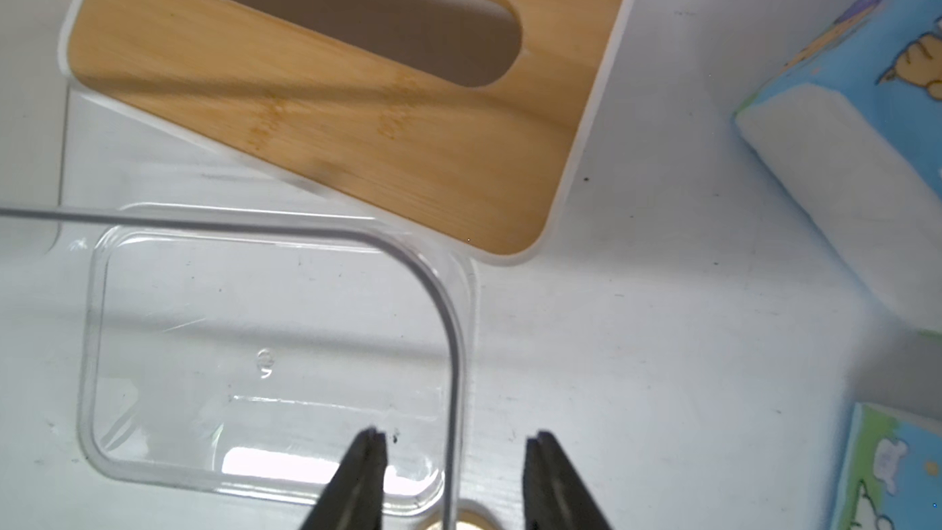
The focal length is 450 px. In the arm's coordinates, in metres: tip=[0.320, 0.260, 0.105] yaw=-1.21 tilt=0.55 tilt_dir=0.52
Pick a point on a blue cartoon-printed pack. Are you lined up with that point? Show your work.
Blue cartoon-printed pack: at (920, 126)
Where the gripper would land: (469, 347)
Error right in the image ≈ 0.126 m
Error up in the image ≈ 0.072 m
Image right, in the arm's axes = (cos(yaw), sin(yaw)) = (cos(-1.21), sin(-1.21)) = (0.353, -0.936)
Image up, in the arm's axes = (-sin(yaw), cos(yaw)) = (0.936, 0.353)
Move = error right × image right + error up × image up = 0.126 × (0.353, -0.936) + 0.072 × (0.936, 0.353) = (0.112, -0.093) m
Goal = tip + move = (0.320, 0.260) + (0.112, -0.093) = (0.432, 0.167) m
Length of the move = √(0.112² + (-0.093)²) = 0.146 m
Lined up (within 0.02 m)? 0.146 ≥ 0.02, so no
